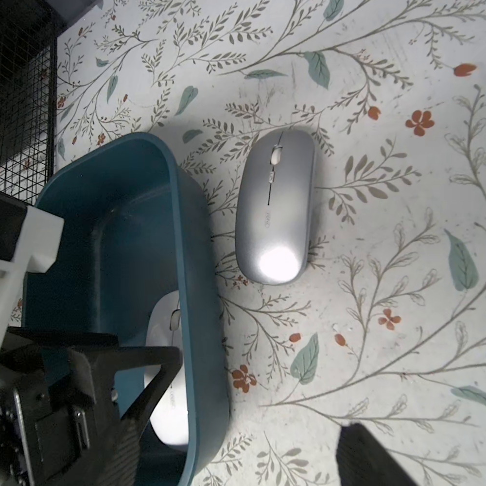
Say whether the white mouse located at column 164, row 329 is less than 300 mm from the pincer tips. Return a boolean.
true
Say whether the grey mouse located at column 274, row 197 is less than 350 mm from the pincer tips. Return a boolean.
true
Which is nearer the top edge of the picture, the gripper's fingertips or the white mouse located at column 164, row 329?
the white mouse located at column 164, row 329
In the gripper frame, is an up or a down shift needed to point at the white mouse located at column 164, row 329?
down
